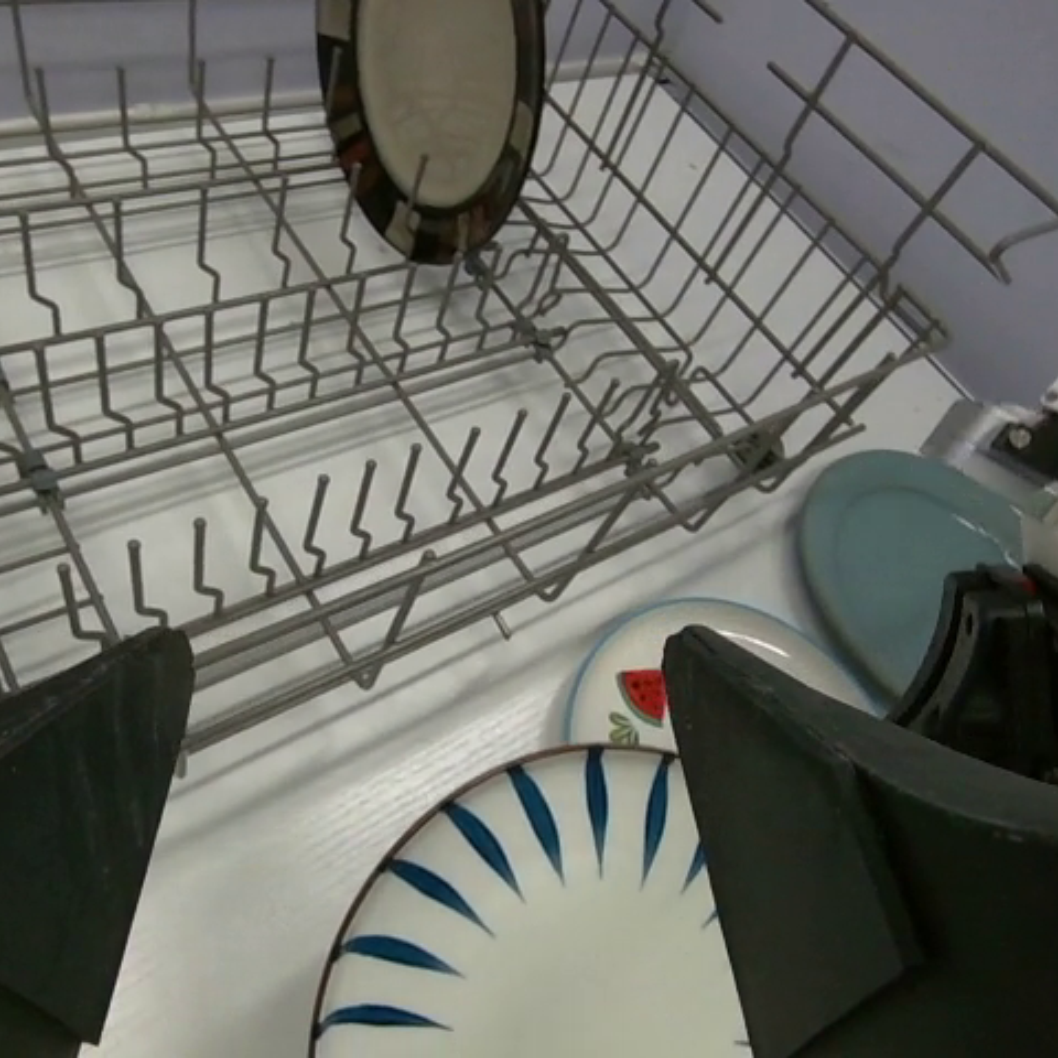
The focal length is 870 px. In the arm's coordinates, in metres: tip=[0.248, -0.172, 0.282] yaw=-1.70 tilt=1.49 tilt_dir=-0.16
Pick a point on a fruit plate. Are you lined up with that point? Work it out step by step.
Fruit plate: pixel (618, 688)
Going straight down, the gripper lands at: (280, 924)
Offset right in the picture ≈ 0.167 m
Offset up in the picture ≈ 0.125 m
Picture right, in the arm's axes = (cos(yaw), sin(yaw)) = (cos(-1.70), sin(-1.70)) = (-0.129, -0.992)
Picture up, in the arm's axes = (-sin(yaw), cos(yaw)) = (0.992, -0.129)
Move = offset right * picture right + offset up * picture up = 0.167 * (-0.129, -0.992) + 0.125 * (0.992, -0.129) = (0.102, -0.182) m
New position = tip + move = (0.248, -0.172) + (0.102, -0.182) = (0.350, -0.354) m
Length of the move = sqrt(0.102^2 + (-0.182)^2) = 0.209 m
Lined up (within 0.02 m)? 0.209 >= 0.02, so no
